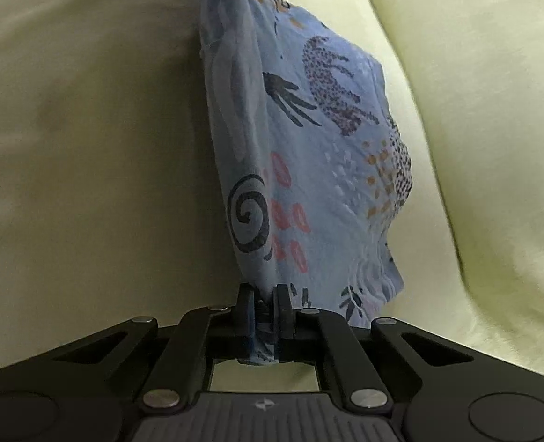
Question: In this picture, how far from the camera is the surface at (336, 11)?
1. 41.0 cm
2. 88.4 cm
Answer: 1

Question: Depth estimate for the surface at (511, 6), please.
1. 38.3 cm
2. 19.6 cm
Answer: 1

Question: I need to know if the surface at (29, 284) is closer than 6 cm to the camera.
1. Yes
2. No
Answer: 2

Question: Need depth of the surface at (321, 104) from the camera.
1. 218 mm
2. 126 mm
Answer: 1

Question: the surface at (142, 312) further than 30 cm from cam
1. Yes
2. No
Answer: 2

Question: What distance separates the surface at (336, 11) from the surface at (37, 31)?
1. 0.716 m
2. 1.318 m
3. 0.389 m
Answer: 3

